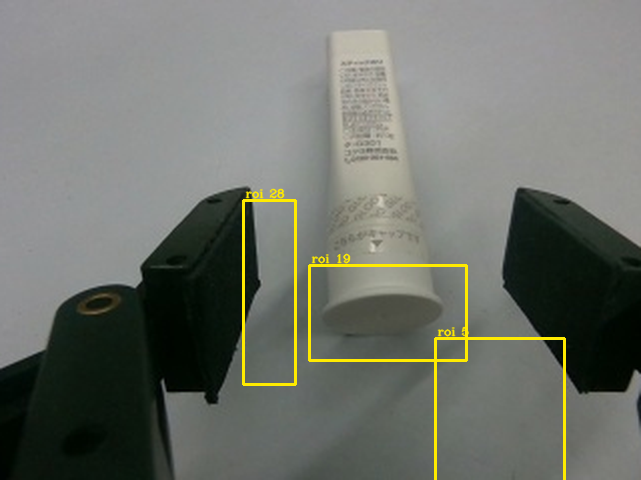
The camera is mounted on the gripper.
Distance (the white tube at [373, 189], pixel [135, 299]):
6 centimeters.
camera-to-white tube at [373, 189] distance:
10 centimeters.
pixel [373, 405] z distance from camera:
10 centimeters.
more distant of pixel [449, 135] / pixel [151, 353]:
Pixel [449, 135].
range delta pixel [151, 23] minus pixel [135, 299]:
10 centimeters.
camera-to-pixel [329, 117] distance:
12 centimeters.
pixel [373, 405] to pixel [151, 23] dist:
16 centimeters.
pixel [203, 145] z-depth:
14 centimeters.
